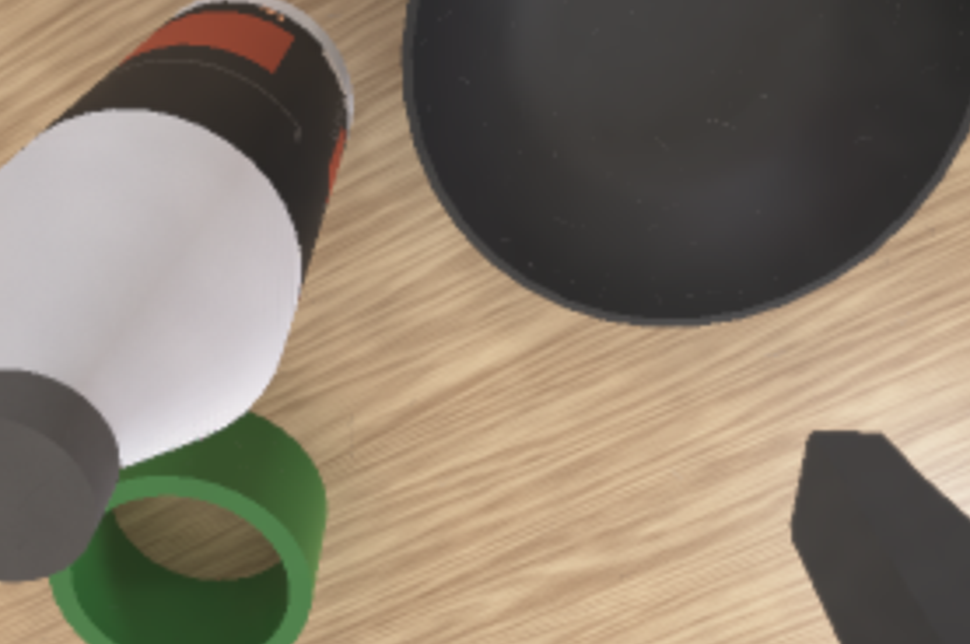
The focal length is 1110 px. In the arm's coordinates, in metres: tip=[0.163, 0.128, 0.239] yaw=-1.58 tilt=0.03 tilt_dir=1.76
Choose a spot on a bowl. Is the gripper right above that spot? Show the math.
Bowl: at (698, 29)
Where the gripper would land: (408, 14)
Error right in the picture ≈ 0.086 m
Error up in the picture ≈ -0.011 m
Picture right, in the arm's axes = (cos(yaw), sin(yaw)) = (cos(-1.58), sin(-1.58)) = (-0.009, -1.000)
Picture up, in the arm's axes = (-sin(yaw), cos(yaw)) = (1.000, -0.009)
Move = error right · picture right + error up · picture up = 0.086 · (-0.009, -1.000) + (-0.011) · (1.000, -0.009) = (-0.012, -0.086) m
New position = tip + move = (0.163, 0.128) + (-0.012, -0.086) = (0.151, 0.042) m
Distance to move = √((-0.012)² + (-0.086)²) = 0.087 m
Lined up (within 0.02 m)? 0.087 ≥ 0.02, so no
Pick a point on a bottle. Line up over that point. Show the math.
Bottle: at (127, 281)
Where the gripper would land: (408, 14)
Error right in the picture ≈ -0.042 m
Error up in the picture ≈ -0.018 m
Picture right, in the arm's axes = (cos(yaw), sin(yaw)) = (cos(-1.58), sin(-1.58)) = (-0.009, -1.000)
Picture up, in the arm's axes = (-sin(yaw), cos(yaw)) = (1.000, -0.009)
Move = error right · picture right + error up · picture up = -0.042 · (-0.009, -1.000) + (-0.018) · (1.000, -0.009) = (-0.018, 0.042) m
New position = tip + move = (0.163, 0.128) + (-0.018, 0.042) = (0.145, 0.170) m
Distance to move = √((-0.018)² + 0.042²) = 0.046 m
Lined up to begin with (within 0.02 m)? 0.046 ≥ 0.02, so no
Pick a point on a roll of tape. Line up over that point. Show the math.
Roll of tape: at (201, 610)
Where the gripper would land: (408, 14)
Error right in the picture ≈ -0.080 m
Error up in the picture ≈ -0.233 m
Picture right, in the arm's axes = (cos(yaw), sin(yaw)) = (cos(-1.58), sin(-1.58)) = (-0.009, -1.000)
Picture up, in the arm's axes = (-sin(yaw), cos(yaw)) = (1.000, -0.009)
Move = error right · picture right + error up · picture up = -0.080 · (-0.009, -1.000) + (-0.233) · (1.000, -0.009) = (-0.232, 0.082) m
New position = tip + move = (0.163, 0.128) + (-0.232, 0.082) = (-0.069, 0.210) m
Distance to move = √((-0.232)² + 0.082²) = 0.246 m
Lined up to begin with (within 0.02 m)? 0.246 ≥ 0.02, so no
